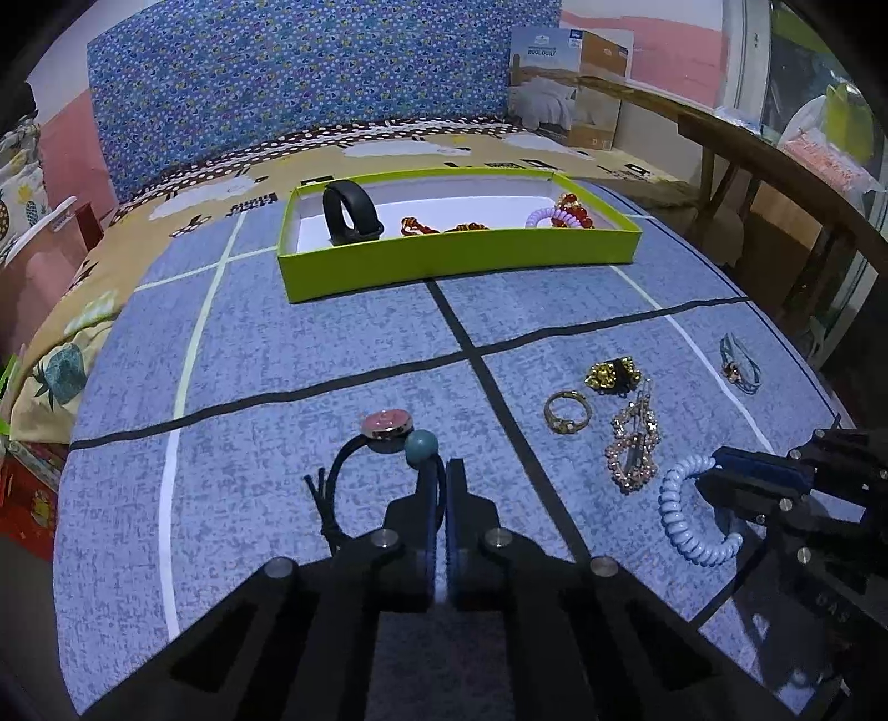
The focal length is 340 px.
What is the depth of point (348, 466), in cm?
13.0
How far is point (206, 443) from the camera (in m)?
0.130
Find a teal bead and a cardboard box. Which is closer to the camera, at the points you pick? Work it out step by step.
Teal bead: pixel (420, 444), depth ≈ 12.8 cm
Cardboard box: pixel (547, 98), depth ≈ 92.8 cm
Comparison: 12.8 < 92.8
Answer: teal bead
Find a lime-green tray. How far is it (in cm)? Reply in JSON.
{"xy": [325, 271], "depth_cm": 18.8}
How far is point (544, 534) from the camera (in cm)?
11.3
